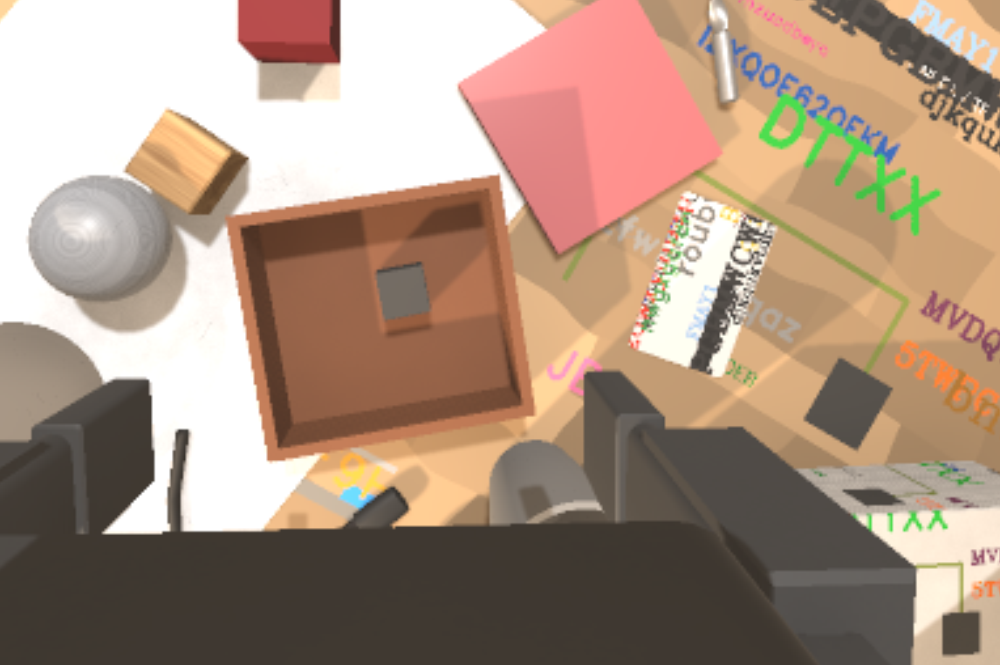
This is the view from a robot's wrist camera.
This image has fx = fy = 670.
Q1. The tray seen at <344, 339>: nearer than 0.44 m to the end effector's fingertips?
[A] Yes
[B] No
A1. [A] Yes

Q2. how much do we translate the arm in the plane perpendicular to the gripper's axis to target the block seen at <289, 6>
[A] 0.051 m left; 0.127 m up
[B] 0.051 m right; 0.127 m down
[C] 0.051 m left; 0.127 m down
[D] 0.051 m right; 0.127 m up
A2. [A] 0.051 m left; 0.127 m up

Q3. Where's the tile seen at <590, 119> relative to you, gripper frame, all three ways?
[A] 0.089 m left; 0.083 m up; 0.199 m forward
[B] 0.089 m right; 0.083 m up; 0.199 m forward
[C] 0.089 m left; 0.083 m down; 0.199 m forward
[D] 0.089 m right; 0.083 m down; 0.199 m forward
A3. [B] 0.089 m right; 0.083 m up; 0.199 m forward

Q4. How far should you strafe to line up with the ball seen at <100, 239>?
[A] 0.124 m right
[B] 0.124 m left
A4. [B] 0.124 m left

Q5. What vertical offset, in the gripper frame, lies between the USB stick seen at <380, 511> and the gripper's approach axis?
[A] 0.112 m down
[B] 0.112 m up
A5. [A] 0.112 m down

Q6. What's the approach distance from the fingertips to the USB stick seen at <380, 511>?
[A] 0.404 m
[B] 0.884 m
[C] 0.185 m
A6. [C] 0.185 m

